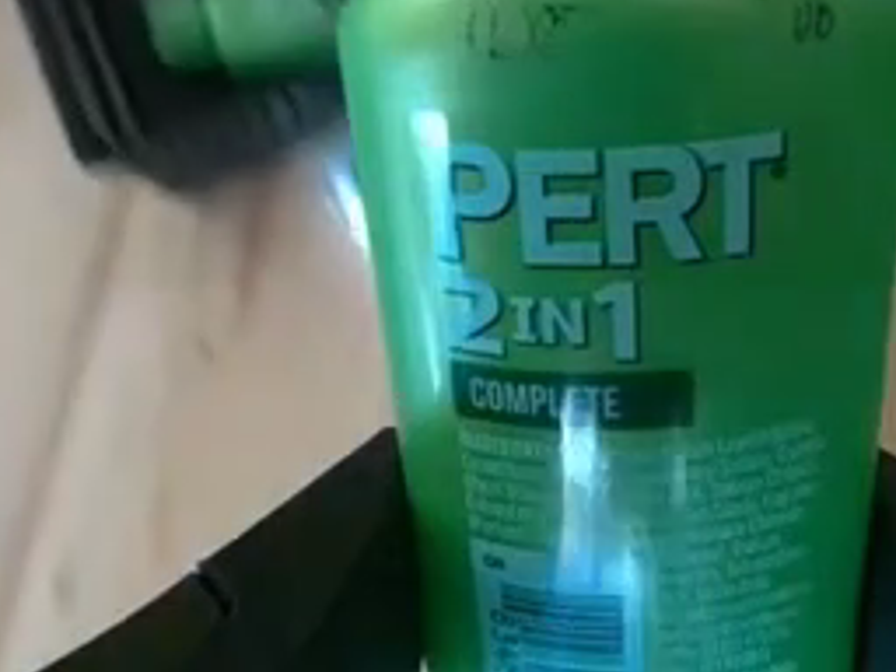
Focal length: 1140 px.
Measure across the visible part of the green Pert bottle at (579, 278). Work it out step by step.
Actual size ≈ 3.6 cm
Edge pixels: (379, 278), (890, 278)
Apparent size = 890 - 379 = 511 px
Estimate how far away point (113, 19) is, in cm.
36.6
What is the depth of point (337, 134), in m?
0.34
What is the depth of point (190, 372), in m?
0.33
